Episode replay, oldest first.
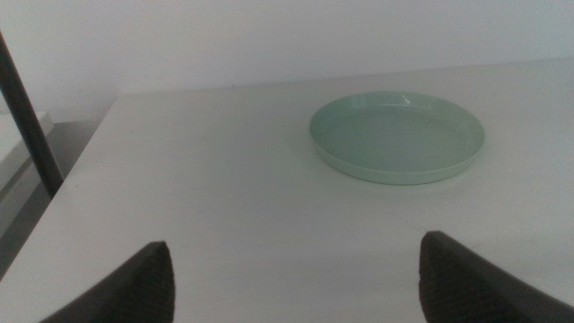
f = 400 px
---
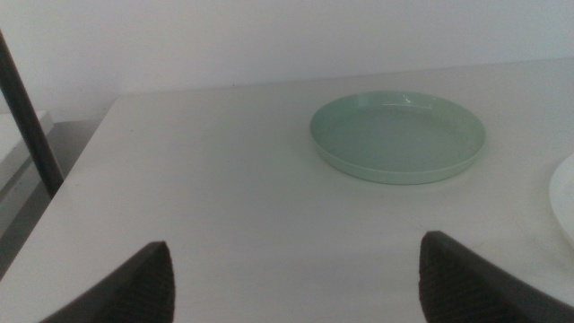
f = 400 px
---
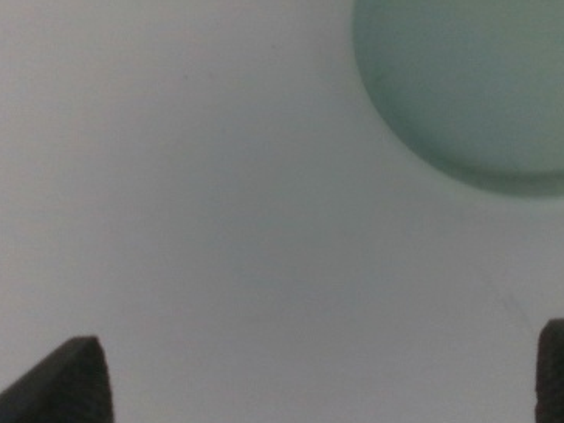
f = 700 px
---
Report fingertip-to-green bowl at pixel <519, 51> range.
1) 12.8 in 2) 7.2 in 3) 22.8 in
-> 1)
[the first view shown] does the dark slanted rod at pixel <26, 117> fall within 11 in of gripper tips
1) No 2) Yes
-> 1)
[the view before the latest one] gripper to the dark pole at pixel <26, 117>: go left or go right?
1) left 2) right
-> 1)
